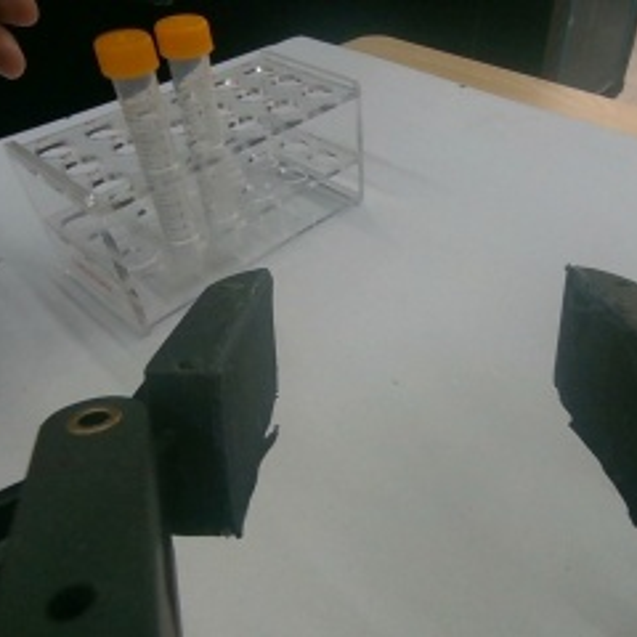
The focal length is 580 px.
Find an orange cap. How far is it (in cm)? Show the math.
Location: (179, 30)
Edge pixels: (157, 35), (208, 35)
Apparent size = 208 − 157 = 51 px
Physical size ≈ 1.9 cm
Depth = focal length × physical size ÷ apparent size = 580 × 1.9 ÷ 51 = 21.6 cm
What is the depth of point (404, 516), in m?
0.203
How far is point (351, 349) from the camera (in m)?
0.263
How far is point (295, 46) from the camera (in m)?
0.560
